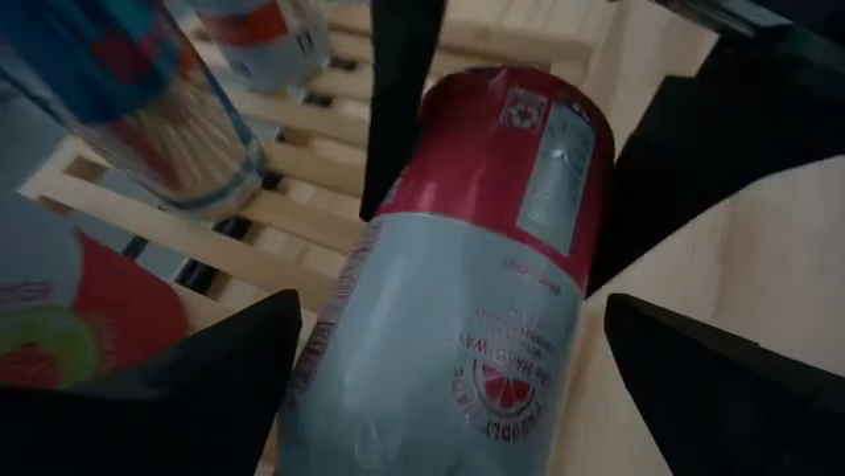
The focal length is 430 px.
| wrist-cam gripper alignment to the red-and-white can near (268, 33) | 8.3 cm to the left, 7.9 cm up |
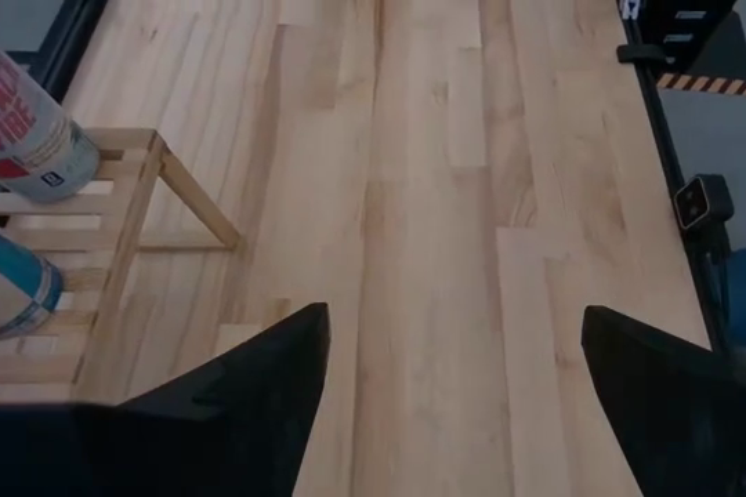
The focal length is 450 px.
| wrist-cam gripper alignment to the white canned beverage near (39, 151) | 23.8 cm to the left, 2.3 cm up |
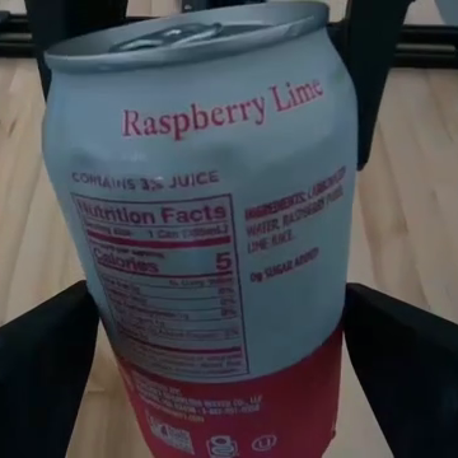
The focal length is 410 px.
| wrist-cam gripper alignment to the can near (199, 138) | 0.9 cm to the left, 4.8 cm up |
